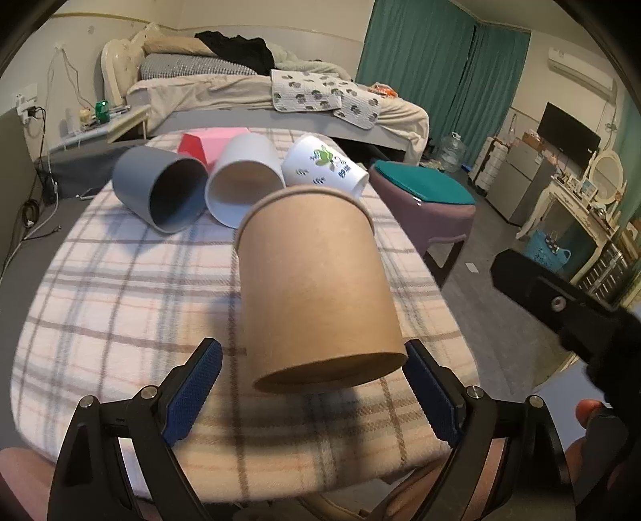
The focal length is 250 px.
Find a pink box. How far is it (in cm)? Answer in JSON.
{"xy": [203, 143], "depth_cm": 23.5}
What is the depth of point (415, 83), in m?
2.265
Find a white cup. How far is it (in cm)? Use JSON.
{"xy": [310, 161], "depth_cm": 23.7}
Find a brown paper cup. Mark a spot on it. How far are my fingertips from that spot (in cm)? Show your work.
Where the fingertips would meet: at (310, 339), depth ~ 13.1 cm
Brown paper cup: at (319, 322), depth ~ 8.0 cm
Forward = object depth - fingertip depth = 8.0 - 13.1 = -5.1 cm
Right of the fingertips ~ 0.3 cm
Down from the fingertips ~ -1.9 cm
Total distance = sqrt(forward**2 + right**2 + down**2) = sqrt((-5.1)**2 + 0.3**2 + (-1.9)**2) = 5.5 cm
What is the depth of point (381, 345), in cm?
8.1
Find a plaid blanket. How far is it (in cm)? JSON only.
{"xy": [125, 301], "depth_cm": 14.7}
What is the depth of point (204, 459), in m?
0.094
